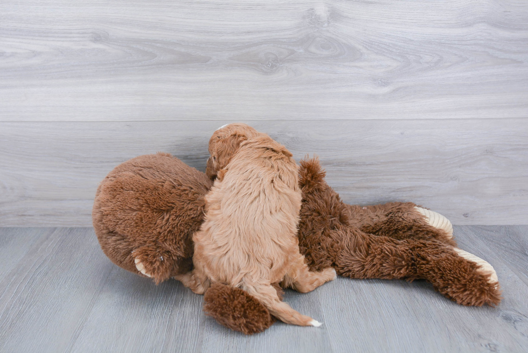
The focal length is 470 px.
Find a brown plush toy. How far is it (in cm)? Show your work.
Location: (325, 237)
Endpoints: (92, 214), (490, 266)
Apparent span = sqrt((490 - 92)^2 + (266 - 214)^2) = 401 px
Physical span: about 60.9 cm
Depth = focal length * physical span / apparent span = 470 * 60.9 / 401 = 71.4 cm
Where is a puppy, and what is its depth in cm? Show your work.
Location: (252, 222)
Endpoints: (236, 123), (272, 314)
Apparent span = sqrt((272 - 236)^2 + (314 - 123)^2) = 194 px
Physical span: about 27.8 cm
Depth = focal length * physical span / apparent span = 470 * 27.8 / 194 = 67.4 cm
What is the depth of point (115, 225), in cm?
68.4
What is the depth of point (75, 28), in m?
0.801
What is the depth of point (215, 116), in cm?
83.5
